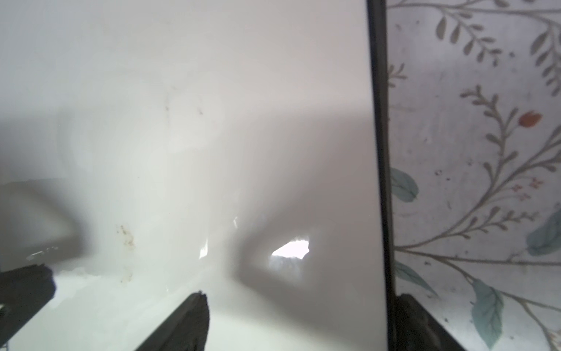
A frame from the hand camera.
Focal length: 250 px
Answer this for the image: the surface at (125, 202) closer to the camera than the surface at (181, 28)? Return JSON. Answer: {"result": false}
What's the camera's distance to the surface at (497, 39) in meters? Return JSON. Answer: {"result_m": 0.080}
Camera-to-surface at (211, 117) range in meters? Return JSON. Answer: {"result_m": 0.092}
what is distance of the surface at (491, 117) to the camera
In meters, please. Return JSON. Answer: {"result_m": 0.085}
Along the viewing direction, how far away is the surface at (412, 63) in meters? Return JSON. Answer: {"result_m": 0.090}
